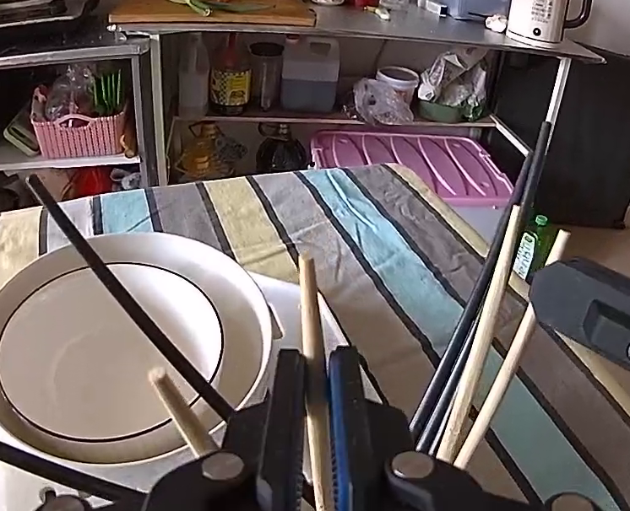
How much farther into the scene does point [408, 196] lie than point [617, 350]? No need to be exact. About 40cm.
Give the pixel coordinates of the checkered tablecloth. This image doesn't seem to have a checkered tablecloth in it.
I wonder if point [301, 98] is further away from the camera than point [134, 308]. yep
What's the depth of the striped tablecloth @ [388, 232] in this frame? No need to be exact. 46cm from the camera.
